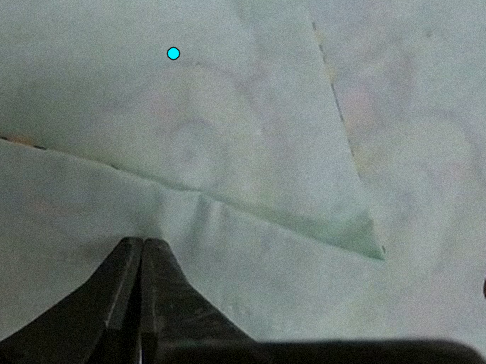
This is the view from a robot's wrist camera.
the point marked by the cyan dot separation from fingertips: 0.053 m
